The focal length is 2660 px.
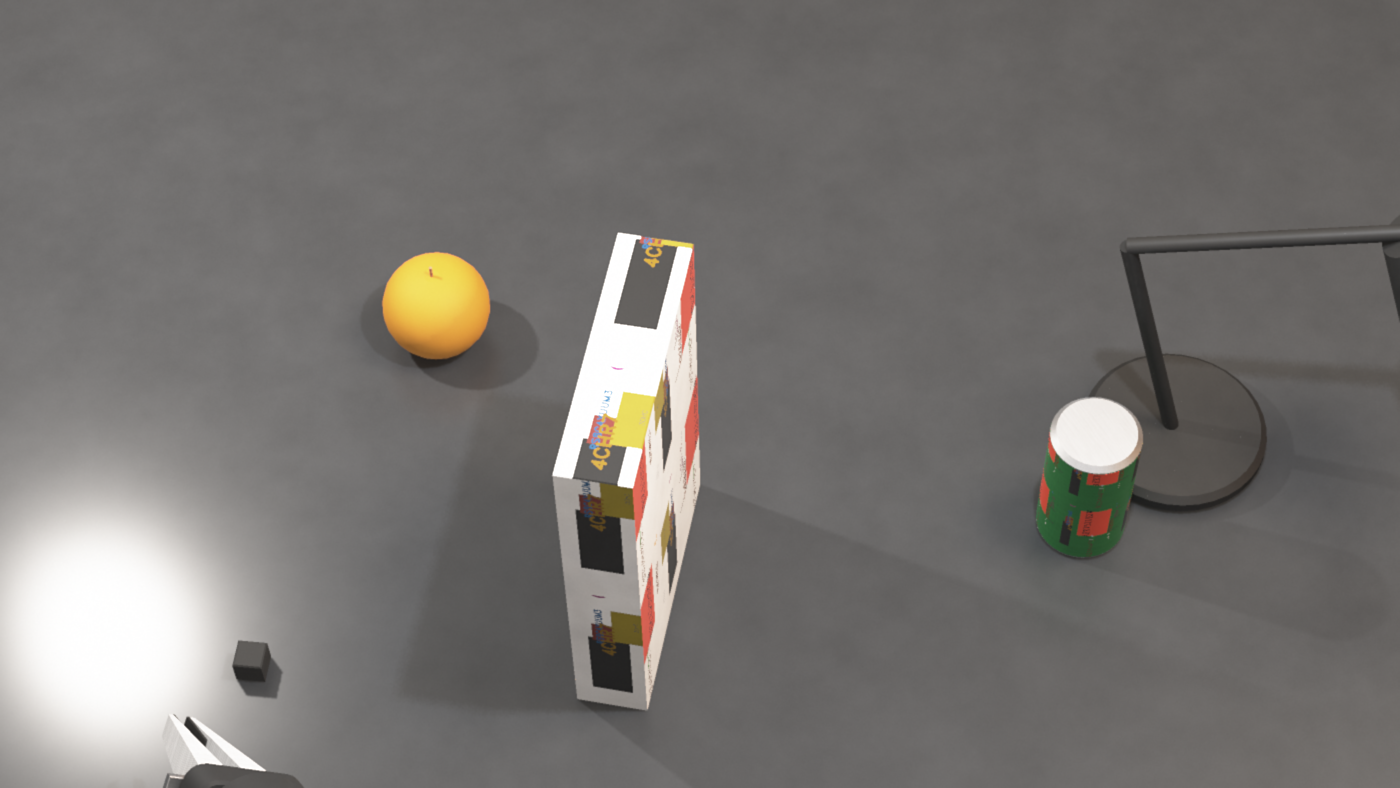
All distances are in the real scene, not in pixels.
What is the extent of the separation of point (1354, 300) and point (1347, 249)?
0.051m

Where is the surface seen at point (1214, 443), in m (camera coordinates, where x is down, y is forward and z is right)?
(0.037, 2.010, 0.389)

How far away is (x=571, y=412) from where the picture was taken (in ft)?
5.570

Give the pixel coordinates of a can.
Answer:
(1088, 476)

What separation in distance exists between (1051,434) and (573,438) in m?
0.392

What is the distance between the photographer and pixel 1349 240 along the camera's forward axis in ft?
5.906

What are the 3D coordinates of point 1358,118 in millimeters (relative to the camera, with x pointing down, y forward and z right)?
(-230, 2215, 549)

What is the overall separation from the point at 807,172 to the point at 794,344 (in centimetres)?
17.6

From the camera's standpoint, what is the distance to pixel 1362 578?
1.961 meters

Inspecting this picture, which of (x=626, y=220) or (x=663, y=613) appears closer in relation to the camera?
(x=663, y=613)

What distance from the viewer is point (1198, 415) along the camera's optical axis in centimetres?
202.5

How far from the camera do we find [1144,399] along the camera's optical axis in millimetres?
2034

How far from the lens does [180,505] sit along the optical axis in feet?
6.606

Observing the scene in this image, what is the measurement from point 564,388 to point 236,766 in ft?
1.513

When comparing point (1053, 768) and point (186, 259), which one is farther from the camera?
point (186, 259)

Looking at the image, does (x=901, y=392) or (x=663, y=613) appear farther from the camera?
(x=901, y=392)

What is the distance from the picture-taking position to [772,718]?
1.902 meters

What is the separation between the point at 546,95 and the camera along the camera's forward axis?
2.243m
